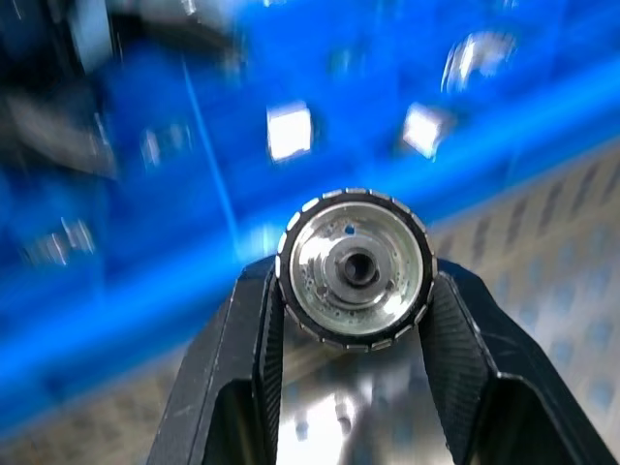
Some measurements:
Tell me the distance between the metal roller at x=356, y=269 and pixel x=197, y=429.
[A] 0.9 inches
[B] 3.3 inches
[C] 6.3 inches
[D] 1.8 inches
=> [D]
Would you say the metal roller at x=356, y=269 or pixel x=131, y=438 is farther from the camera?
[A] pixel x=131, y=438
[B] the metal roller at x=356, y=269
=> [A]
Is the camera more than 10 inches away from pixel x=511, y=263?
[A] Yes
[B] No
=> [B]
